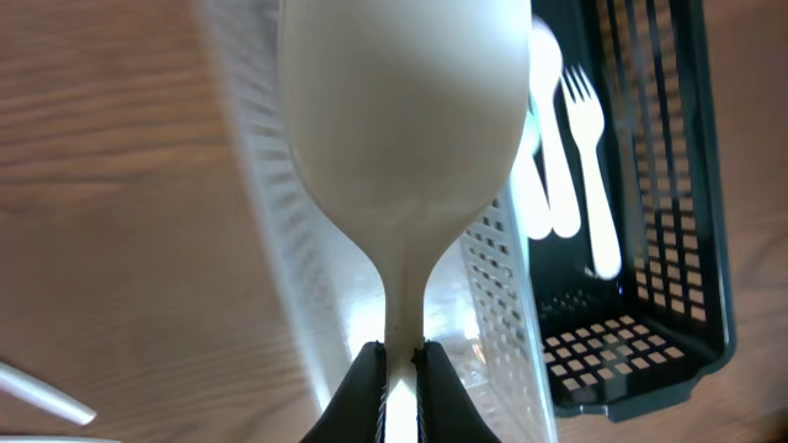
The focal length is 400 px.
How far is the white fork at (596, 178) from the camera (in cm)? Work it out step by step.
Actual size ≈ 15.9 cm
Endpoints: (576, 68), (614, 276)
Apparent size = √((614 − 576)² + (276 − 68)²) = 211 px
Depth = focal length × actual size / apparent size = 400 × 15.9 / 211 = 30.1 cm
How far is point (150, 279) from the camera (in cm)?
27.9
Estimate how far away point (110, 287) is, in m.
0.277
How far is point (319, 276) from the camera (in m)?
0.292
